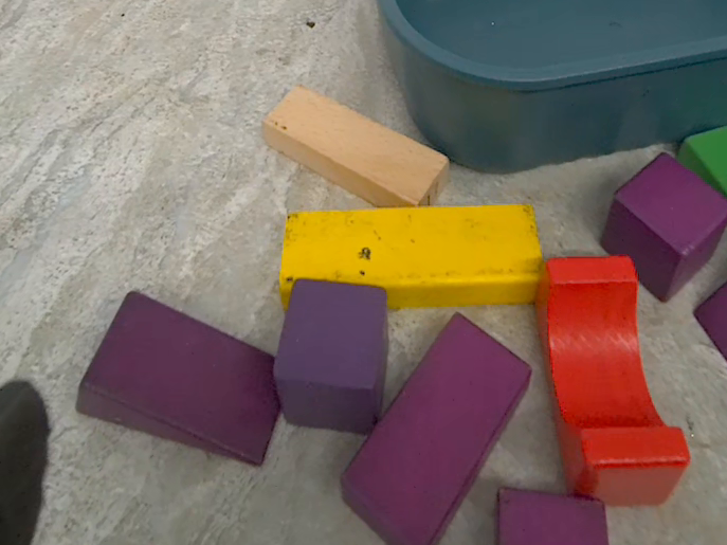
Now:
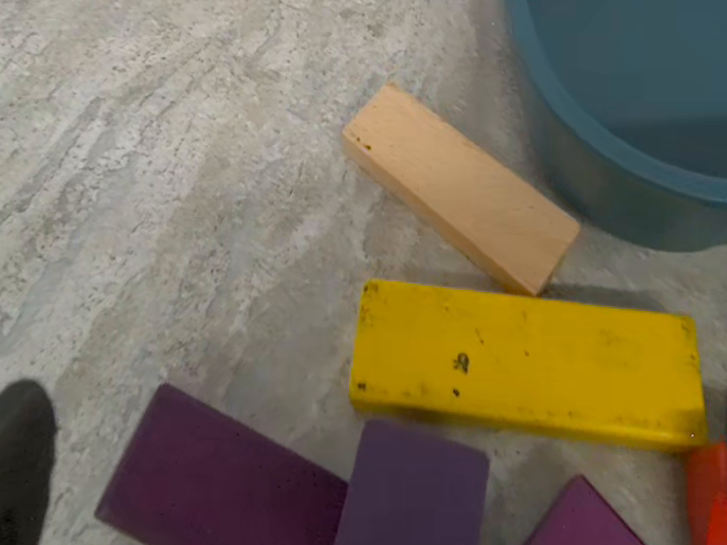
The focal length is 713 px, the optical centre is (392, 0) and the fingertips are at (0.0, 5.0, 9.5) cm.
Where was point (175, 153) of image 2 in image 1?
[124, 161]
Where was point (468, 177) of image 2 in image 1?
[362, 137]
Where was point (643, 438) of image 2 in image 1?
[501, 282]
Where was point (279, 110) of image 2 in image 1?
[211, 122]
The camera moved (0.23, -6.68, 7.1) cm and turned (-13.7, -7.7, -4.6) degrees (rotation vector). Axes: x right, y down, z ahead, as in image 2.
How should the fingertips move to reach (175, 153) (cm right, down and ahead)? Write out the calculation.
Same point in image 1: (124, 161)
Lens distortion: small
Without the rotation = (124, 161) rotated by (13.7, 7.7, 4.6) degrees = (229, -32)
Shift in y = -32 − 153 = -185 px
Pixels from centre = -32 − 0 = -32 px
Depth = (focal length × move down − pixels from centre × move ahead) / shift = (713 × (-6.68) − (-32) × 7.1) / (-185) = (-4762.84 − (-227.2)) / (-185) = -4535.64 / (-185) = 24.5 cm
Right of the camera ≈ -7.5 cm
Down from the camera ≈ 4.9 cm
From the fingertips = (right, down, depth) − fingertips = (-7.5, 4.9, 24.5) − (0.0, 5.0, 9.5) = (-7.5, -0.1, 15.0) cm
If I closed now, would that point be between the fingertips? no
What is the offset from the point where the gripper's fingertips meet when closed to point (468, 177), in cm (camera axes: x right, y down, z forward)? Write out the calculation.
Same point in image 1: (362, 137)
Lens distortion: small
Without the rotation = (362, 137) rotated by (13.7, 7.7, 4.6) degrees = (454, -34)
Shift in y = -34 − 177 = -211 px
Pixels from centre = -34 − 0 = -34 px
Depth = (focal length × move down − pixels from centre × move ahead) / shift = (713 × (-6.68) − (-34) × 7.1) / (-211) = (-4762.84 − (-241.4)) / (-211) = -4521.44 / (-211) = 21.4 cm
Right of the camera ≈ 2.3 cm
Down from the camera ≈ 5.0 cm
From the fingertips = (right, down, depth) − fingertips = (2.3, 5.0, 21.4) − (0.0, 5.0, 9.5) = (2.3, 0.0, 11.9) cm
If I closed now, would that point be between the fingertips? no
